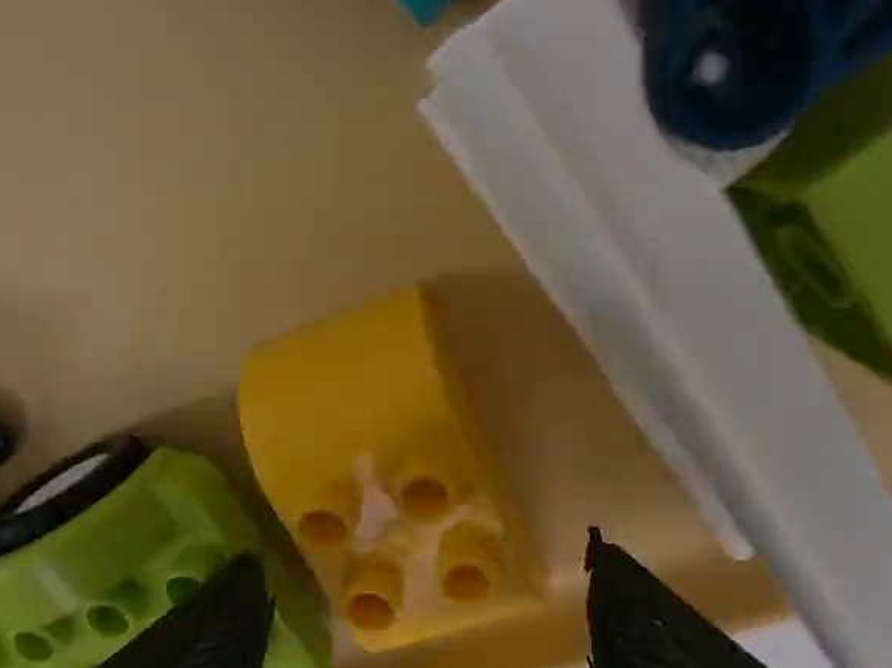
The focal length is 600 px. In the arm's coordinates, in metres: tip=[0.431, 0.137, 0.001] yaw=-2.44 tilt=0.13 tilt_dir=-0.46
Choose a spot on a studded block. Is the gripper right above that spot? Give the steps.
Studded block: at (382, 467)
Where the gripper would land: (429, 575)
Gap right in the image ≈ -0.007 m
Gap up in the image ≈ 0.019 m
Image right, in the arm's axes = (cos(yaw), sin(yaw)) = (cos(-2.44), sin(-2.44)) = (-0.764, -0.645)
Image up, in the arm's axes = (-sin(yaw), cos(yaw)) = (0.645, -0.764)
Move = gap right * image right + gap up * image up = -0.007 * (-0.764, -0.645) + 0.019 * (0.645, -0.764) = (0.018, -0.010) m
Goal = tip + move = (0.431, 0.137) + (0.018, -0.010) = (0.449, 0.127) m
Distance to move = sqrt(0.018^2 + (-0.010)^2) = 0.021 m
Lined up (within 0.02 m)? 0.021 >= 0.02, so no
